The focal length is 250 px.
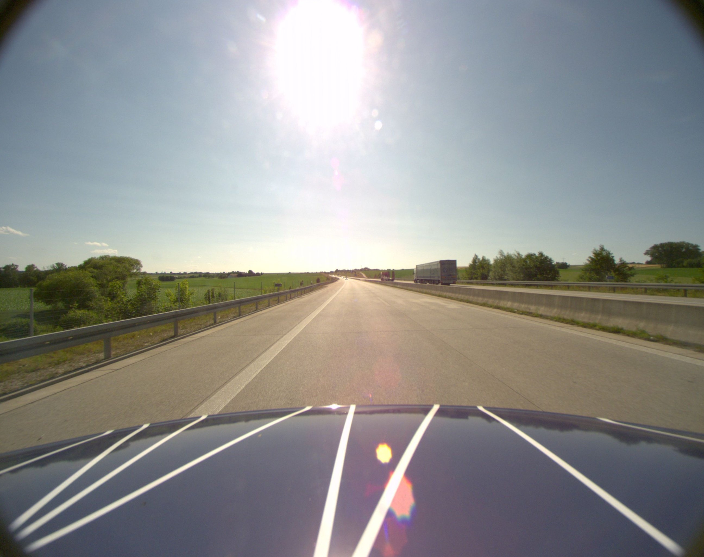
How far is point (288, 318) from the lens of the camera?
1071 centimetres

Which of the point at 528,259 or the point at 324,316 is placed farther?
the point at 528,259

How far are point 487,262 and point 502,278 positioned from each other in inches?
365

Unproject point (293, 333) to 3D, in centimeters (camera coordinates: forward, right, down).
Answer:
(776, -189, 163)

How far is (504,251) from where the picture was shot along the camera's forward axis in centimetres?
3876

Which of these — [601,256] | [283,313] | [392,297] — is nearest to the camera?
[283,313]

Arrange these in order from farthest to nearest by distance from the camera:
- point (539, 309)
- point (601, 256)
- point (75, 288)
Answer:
point (75, 288) → point (601, 256) → point (539, 309)

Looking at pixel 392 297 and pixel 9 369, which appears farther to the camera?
pixel 392 297

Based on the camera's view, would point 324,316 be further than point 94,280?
No

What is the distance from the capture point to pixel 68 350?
435 centimetres

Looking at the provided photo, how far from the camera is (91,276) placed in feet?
150

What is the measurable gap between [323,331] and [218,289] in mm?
18357

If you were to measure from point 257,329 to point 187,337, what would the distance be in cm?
200

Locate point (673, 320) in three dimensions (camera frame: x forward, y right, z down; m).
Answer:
(5.17, 6.70, 0.82)

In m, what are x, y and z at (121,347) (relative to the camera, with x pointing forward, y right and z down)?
(6.68, -6.27, 1.78)

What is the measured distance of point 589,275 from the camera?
80.3 ft

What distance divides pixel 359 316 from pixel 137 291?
14479 mm

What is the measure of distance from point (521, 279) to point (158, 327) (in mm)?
39433

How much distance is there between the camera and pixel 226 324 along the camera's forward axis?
969 cm

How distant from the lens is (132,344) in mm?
6838

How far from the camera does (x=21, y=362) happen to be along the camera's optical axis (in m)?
3.75

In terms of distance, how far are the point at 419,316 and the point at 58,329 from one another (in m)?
51.8

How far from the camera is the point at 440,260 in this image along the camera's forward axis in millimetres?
37881
